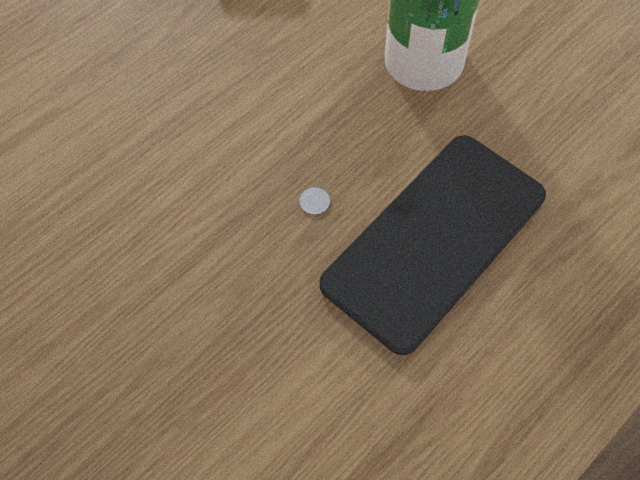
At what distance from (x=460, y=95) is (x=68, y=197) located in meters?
0.289

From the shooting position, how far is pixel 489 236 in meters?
0.491

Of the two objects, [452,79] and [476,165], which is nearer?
[476,165]

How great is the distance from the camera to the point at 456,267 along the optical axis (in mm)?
482

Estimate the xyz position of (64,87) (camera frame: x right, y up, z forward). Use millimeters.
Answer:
(-191, 114, 562)

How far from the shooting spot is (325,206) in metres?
0.510

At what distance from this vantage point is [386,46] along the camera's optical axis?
553 mm

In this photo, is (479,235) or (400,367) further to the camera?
(479,235)

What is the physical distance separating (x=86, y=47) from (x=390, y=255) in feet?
0.952

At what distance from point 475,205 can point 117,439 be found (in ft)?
0.886

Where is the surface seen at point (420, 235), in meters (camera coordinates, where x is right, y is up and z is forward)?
(0.066, 0.003, 0.492)

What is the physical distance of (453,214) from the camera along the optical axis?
49.9 cm

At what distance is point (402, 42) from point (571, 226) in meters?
0.170

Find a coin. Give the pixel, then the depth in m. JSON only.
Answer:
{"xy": [314, 201], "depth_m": 0.512}

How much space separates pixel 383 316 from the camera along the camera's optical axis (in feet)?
1.534

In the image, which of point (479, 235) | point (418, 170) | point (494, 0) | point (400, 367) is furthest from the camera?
point (494, 0)

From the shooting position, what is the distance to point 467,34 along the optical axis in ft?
1.698

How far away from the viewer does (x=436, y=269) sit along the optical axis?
18.95 inches
